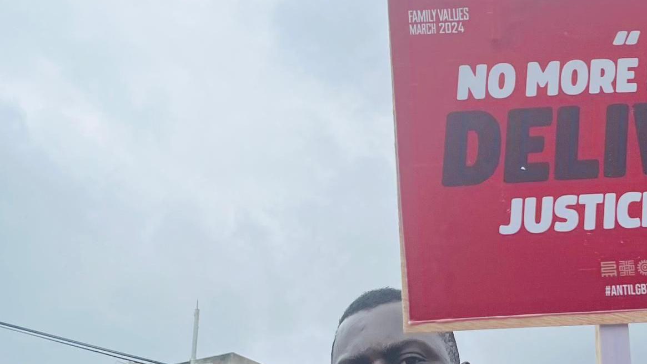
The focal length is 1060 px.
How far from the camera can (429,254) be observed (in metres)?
2.45

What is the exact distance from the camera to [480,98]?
2.54m

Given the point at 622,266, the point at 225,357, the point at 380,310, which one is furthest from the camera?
the point at 225,357

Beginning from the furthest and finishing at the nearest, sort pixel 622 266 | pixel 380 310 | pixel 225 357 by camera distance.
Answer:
pixel 225 357
pixel 380 310
pixel 622 266

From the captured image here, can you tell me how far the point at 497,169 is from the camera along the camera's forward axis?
2.47m

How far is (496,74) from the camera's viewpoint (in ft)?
8.36

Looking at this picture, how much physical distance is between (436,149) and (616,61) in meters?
0.49

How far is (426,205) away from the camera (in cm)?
248

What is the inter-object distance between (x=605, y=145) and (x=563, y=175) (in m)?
0.12

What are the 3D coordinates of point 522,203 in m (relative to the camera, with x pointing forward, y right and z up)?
(2.44, 0.46, -0.05)

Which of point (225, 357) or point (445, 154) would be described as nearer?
point (445, 154)

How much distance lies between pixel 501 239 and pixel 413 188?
24 cm

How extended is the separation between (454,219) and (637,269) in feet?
1.44

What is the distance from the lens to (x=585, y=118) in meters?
2.48

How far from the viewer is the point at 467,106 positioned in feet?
8.32

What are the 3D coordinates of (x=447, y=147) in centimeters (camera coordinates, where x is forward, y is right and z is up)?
(252, 30, 8)

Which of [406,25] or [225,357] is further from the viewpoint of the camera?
[225,357]

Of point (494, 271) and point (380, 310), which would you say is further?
point (380, 310)

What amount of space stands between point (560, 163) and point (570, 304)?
0.34m

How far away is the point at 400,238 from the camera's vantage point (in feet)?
8.11

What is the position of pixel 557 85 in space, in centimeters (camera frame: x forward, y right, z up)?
(252, 56, 23)

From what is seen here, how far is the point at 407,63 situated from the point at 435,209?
367mm

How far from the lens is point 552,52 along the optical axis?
2.54 meters
